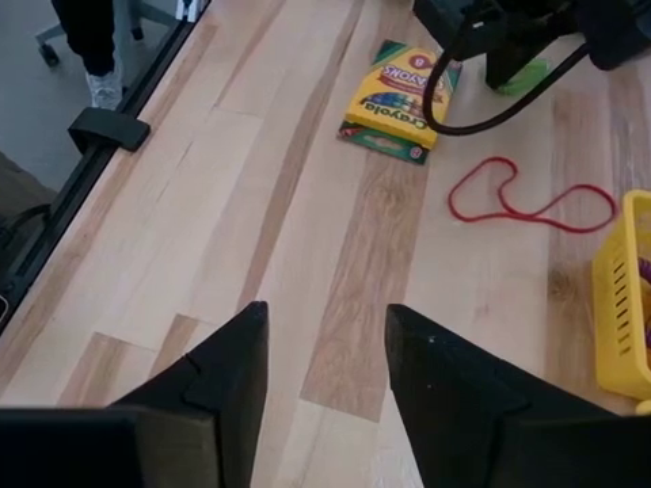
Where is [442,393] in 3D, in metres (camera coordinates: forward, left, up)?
(0.076, -0.020, -0.025)

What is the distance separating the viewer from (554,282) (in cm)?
29.8

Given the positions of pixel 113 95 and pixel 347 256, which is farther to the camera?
pixel 113 95

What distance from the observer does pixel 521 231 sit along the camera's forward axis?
31.6 cm

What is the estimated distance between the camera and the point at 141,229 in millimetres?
294

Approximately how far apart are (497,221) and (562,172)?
0.072 metres

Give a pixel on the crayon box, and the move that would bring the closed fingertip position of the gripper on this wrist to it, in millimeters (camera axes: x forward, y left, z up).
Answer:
[398,84], offset (252, -57, 148)

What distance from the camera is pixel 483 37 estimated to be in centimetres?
27.0

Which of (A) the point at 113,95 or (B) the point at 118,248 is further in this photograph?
(A) the point at 113,95

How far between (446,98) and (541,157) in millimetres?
85

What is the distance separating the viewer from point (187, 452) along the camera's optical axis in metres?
0.046

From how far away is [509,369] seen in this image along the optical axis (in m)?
0.074

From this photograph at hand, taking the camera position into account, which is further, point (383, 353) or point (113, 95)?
point (113, 95)

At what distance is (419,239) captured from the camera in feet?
1.005

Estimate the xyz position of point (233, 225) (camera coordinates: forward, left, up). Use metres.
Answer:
(0.301, 0.064, 0.013)

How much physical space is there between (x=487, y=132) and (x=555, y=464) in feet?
1.123

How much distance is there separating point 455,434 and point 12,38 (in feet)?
6.869

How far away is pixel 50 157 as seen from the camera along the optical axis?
1323 millimetres
